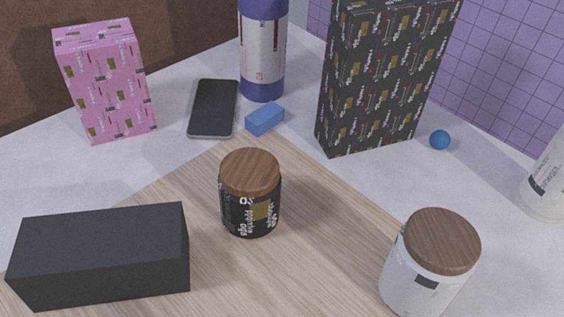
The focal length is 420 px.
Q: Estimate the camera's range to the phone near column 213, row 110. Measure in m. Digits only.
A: 0.676
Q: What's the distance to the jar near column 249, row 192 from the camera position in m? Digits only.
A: 0.454
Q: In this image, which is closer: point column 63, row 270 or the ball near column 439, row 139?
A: point column 63, row 270
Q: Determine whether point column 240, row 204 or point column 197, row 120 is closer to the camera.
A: point column 240, row 204
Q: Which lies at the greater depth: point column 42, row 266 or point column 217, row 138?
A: point column 217, row 138
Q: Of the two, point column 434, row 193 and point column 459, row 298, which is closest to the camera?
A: point column 459, row 298
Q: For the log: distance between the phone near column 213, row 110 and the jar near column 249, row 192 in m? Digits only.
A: 0.261
